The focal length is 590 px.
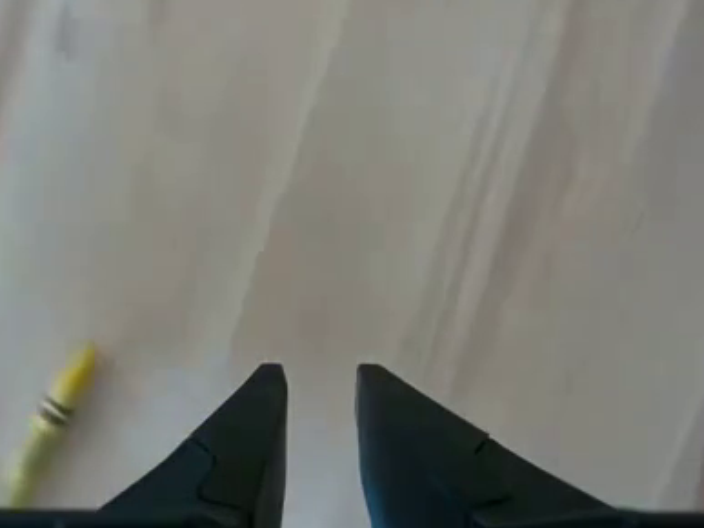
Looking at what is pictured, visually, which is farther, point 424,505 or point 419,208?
point 419,208

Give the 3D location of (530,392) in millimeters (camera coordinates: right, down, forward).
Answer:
(51, 38, 178)

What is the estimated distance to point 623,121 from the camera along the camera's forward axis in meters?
0.18

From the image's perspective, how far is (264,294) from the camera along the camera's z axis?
6.79 inches

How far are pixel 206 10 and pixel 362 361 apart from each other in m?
0.11

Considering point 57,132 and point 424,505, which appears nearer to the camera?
point 424,505

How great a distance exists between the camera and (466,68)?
176 mm

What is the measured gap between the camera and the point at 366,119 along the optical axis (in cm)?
17.4

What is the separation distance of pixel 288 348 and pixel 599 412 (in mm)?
92

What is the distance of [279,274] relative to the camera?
0.567 feet

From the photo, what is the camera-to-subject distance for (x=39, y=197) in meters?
0.17

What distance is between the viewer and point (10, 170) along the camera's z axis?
0.17 m

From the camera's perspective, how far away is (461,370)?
0.579 ft

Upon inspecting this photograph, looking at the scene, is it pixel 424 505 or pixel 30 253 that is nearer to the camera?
pixel 424 505

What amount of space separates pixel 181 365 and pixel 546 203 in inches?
4.59

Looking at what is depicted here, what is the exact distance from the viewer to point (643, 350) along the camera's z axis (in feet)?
0.59

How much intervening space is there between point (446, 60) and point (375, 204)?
0.149 feet

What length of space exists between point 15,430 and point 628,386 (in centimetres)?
18.4

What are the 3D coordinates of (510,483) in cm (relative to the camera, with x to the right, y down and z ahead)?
(1.7, 2.4, 6.5)

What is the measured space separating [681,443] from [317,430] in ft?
0.34

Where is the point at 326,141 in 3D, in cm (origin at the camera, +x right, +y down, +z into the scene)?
(-0.8, -3.5, 17.3)
